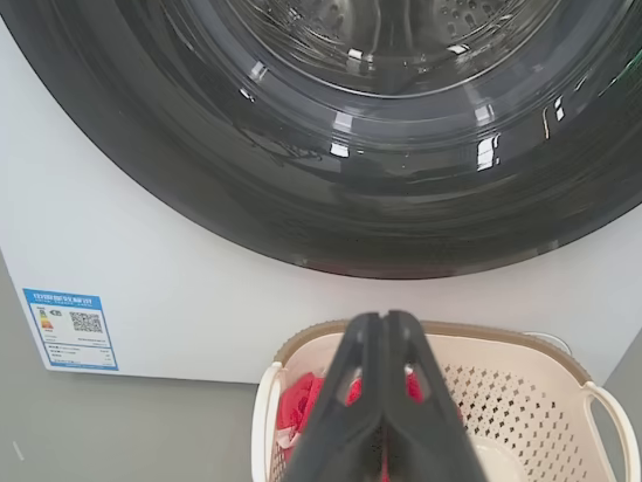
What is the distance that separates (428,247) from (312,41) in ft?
0.59

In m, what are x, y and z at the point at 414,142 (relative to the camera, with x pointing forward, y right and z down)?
(0.450, 0.074, -0.078)

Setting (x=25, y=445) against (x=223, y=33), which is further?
(x=25, y=445)

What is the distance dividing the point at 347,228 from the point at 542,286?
19.8cm

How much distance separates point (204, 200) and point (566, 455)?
422mm

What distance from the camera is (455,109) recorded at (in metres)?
0.45

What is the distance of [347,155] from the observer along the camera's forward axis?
0.45 metres

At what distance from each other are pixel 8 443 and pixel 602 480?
56.1cm

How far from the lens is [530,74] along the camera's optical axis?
428 millimetres

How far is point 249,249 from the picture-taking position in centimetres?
46.4

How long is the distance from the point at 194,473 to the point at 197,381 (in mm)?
106

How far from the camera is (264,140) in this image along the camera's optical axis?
43.9 centimetres

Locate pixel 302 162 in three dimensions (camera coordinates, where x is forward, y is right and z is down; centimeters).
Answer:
(44.6, -1.3, -6.0)

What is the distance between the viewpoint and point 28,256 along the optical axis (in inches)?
19.92

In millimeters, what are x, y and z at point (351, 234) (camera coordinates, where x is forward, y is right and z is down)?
(459, 25, -5)

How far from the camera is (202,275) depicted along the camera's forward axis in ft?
1.70

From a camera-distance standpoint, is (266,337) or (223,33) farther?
(266,337)

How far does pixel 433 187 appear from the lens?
0.45m

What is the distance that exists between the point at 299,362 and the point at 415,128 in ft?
0.75

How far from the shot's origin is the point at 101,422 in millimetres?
585
